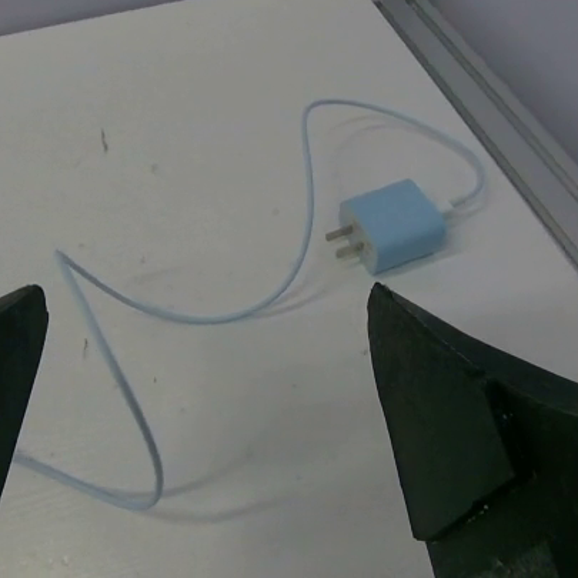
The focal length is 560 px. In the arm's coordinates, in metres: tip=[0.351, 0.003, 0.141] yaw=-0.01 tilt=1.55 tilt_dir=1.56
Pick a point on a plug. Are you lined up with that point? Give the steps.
Plug: pixel (393, 224)
Going straight down, the gripper lands at: (242, 461)
Gap right in the image ≈ 0.086 m
Gap up in the image ≈ 0.116 m
Image right, in the arm's axes = (cos(yaw), sin(yaw)) = (cos(-0.01), sin(-0.01)) = (1.000, -0.010)
Image up, in the arm's axes = (-sin(yaw), cos(yaw)) = (0.010, 1.000)
Move = gap right * image right + gap up * image up = 0.086 * (1.000, -0.010) + 0.116 * (0.010, 1.000) = (0.087, 0.115) m
New position = tip + move = (0.351, 0.003) + (0.087, 0.115) = (0.438, 0.118) m
Distance to move = sqrt(0.087^2 + 0.115^2) = 0.144 m
Lined up (within 0.02 m)? 0.144 >= 0.02, so no
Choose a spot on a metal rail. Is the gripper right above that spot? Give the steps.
Metal rail: pixel (525, 122)
Going straight down, the gripper lands at: (242, 461)
Gap right in the image ≈ 0.207 m
Gap up in the image ≈ 0.235 m
Image right, in the arm's axes = (cos(yaw), sin(yaw)) = (cos(-0.01), sin(-0.01)) = (1.000, -0.010)
Image up, in the arm's axes = (-sin(yaw), cos(yaw)) = (0.010, 1.000)
Move = gap right * image right + gap up * image up = 0.207 * (1.000, -0.010) + 0.235 * (0.010, 1.000) = (0.209, 0.233) m
New position = tip + move = (0.351, 0.003) + (0.209, 0.233) = (0.560, 0.236) m
Distance to move = sqrt(0.209^2 + 0.233^2) = 0.313 m
Lined up (within 0.02 m)? 0.313 >= 0.02, so no
